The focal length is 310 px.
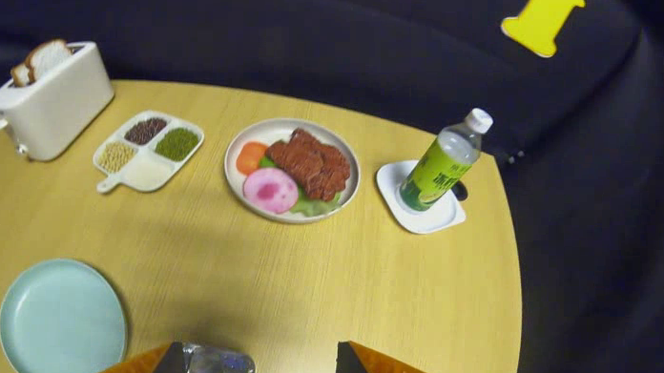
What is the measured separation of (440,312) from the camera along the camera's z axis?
37.2 centimetres

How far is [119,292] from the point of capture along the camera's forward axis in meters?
0.295

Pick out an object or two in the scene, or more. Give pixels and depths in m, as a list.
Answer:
- light wooden table [239, 275]: 0.351 m

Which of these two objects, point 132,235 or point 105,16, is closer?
point 132,235

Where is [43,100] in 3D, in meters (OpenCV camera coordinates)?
(-0.427, -0.183, 0.314)

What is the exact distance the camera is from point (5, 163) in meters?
0.357

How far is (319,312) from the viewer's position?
341mm

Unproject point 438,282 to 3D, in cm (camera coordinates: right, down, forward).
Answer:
(15.4, 14.5, 40.0)

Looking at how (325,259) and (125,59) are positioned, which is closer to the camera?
(325,259)

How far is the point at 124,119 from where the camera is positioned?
0.487 m

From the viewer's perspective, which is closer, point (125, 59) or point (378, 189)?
point (378, 189)

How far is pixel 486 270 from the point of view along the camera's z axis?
431 millimetres

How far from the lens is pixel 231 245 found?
374 mm

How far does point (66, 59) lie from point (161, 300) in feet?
1.592

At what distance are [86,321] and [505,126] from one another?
880 mm

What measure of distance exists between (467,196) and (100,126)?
68.6 cm

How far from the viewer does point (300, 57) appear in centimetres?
55.3

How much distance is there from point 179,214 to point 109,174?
0.472 ft
